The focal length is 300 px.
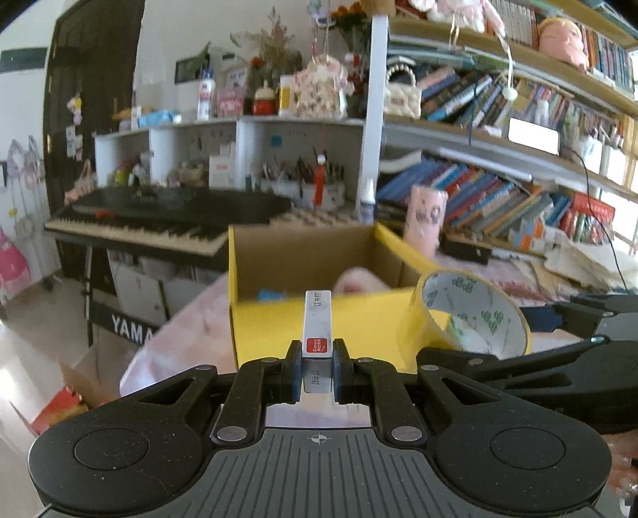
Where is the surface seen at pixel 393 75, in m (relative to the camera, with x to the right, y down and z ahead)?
(0.189, -0.520, 0.633)

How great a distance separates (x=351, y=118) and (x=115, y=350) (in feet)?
4.25

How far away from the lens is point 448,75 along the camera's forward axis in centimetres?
60.1

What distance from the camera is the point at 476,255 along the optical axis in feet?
2.16

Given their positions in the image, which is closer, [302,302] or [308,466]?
[308,466]

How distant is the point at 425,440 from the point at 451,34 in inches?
32.88

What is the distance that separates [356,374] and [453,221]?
80.9cm

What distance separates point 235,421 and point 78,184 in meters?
1.97

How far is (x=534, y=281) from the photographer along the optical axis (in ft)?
1.95

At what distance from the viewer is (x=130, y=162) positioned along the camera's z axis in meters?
1.06

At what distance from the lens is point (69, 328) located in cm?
128.0

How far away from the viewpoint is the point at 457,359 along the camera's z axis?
13.3 centimetres

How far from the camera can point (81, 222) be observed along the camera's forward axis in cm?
72.2

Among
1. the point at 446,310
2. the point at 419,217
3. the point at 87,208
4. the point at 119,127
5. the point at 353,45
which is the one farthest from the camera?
the point at 119,127

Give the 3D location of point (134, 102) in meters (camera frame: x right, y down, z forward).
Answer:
(-0.907, -0.839, 1.056)

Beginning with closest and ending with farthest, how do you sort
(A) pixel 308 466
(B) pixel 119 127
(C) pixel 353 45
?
(A) pixel 308 466 → (C) pixel 353 45 → (B) pixel 119 127

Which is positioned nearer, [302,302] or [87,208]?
[302,302]

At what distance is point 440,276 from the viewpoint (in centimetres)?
18.6

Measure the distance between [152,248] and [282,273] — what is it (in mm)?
370

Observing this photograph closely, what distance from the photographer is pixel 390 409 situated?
6.8 centimetres

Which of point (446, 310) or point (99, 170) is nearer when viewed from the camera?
point (446, 310)

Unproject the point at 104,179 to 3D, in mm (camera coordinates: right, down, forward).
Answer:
(-981, -430, 1034)

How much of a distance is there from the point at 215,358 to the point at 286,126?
918 millimetres
